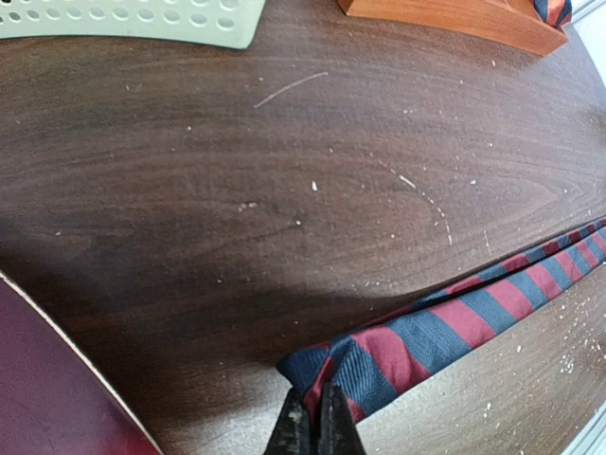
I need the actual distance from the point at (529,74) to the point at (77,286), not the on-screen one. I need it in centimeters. The segment joining the point at (529,74) and the point at (77,286) has a length of 45.2 centimeters.
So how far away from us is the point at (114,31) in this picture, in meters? From the lens, the point at (114,31) is about 0.132 meters away.
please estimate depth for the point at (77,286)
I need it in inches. The distance between the lens and the point at (77,286) is 4.6 inches.
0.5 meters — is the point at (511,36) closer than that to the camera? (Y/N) Y
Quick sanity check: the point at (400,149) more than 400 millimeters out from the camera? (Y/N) N
